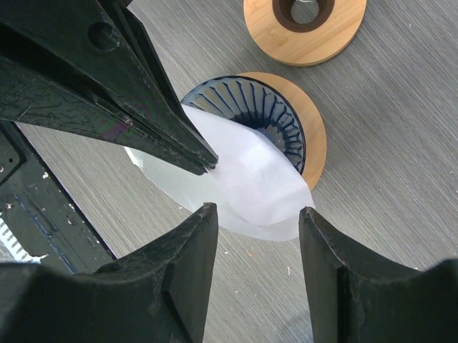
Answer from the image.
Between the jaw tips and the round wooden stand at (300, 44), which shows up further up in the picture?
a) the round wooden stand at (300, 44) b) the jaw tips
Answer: a) the round wooden stand at (300, 44)
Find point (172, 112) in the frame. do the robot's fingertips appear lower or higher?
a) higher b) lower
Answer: b) lower
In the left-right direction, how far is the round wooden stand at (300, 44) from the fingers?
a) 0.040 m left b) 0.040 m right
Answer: b) 0.040 m right
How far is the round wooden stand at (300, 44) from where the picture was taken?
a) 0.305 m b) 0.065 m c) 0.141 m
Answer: a) 0.305 m
